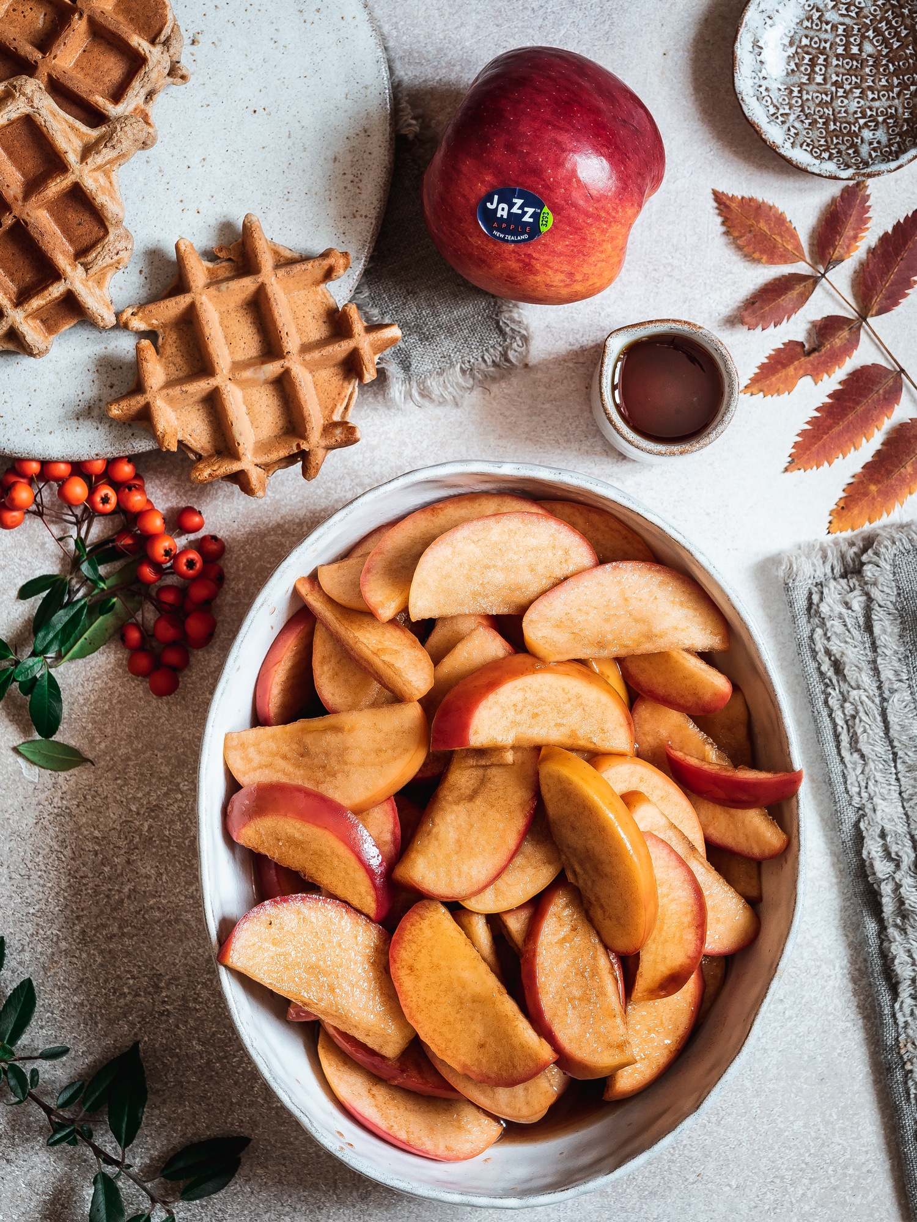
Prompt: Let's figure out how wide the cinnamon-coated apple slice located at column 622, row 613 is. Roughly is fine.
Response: 0.03 m

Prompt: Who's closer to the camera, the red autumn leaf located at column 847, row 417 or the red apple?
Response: the red apple

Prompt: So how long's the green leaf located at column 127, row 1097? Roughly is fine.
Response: 0.04 m

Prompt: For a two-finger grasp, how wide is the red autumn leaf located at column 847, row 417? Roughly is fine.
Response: 0.02 m

